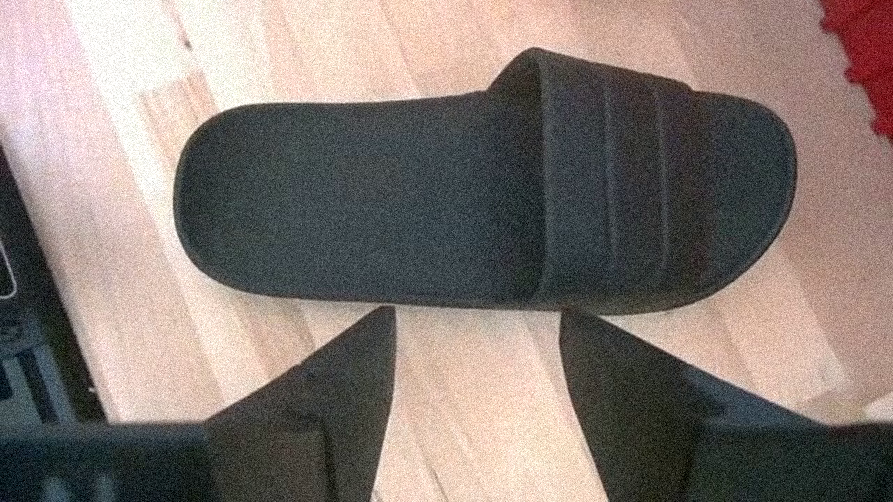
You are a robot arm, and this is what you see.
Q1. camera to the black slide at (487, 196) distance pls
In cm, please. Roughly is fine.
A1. 19cm

